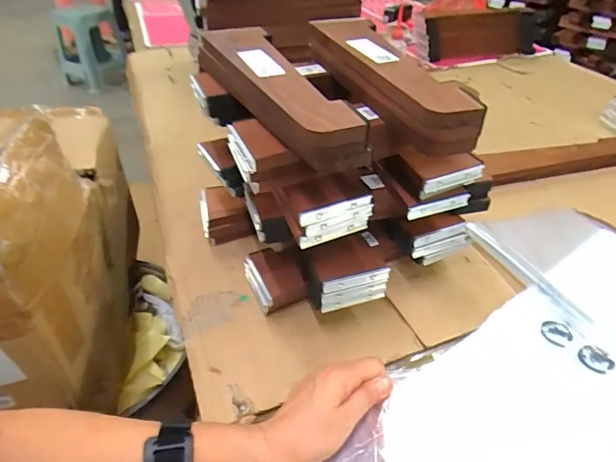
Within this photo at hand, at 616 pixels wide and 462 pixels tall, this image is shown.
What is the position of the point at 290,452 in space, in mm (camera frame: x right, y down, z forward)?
(-14, 178, 341)

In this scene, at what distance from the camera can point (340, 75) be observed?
0.530 meters

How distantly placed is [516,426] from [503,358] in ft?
0.247

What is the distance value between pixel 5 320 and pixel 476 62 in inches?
46.09

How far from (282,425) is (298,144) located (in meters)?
0.241

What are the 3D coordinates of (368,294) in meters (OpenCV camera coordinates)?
(0.070, 0.074, 0.492)

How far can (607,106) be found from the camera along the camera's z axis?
0.894m

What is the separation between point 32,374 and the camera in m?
0.455

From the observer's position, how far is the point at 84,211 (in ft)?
1.798

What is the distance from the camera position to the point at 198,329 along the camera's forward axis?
52.2 cm

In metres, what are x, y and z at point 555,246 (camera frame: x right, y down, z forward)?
(0.357, 0.022, 0.614)

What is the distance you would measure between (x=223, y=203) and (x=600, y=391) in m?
0.524

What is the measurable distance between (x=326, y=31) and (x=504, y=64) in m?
0.778

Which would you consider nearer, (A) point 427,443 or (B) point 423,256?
(A) point 427,443

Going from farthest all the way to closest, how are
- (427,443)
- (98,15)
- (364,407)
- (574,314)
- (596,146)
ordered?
(98,15) > (596,146) > (574,314) > (427,443) > (364,407)

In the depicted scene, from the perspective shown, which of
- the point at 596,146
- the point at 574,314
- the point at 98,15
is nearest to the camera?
the point at 574,314

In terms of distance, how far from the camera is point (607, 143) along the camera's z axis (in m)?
0.781

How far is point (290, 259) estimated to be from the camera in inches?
21.58

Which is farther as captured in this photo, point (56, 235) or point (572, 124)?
point (572, 124)

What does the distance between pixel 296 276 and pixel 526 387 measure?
0.938 feet

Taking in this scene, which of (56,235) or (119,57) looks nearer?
(56,235)

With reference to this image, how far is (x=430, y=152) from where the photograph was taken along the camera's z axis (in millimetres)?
410

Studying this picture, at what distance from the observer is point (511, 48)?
46.41 inches
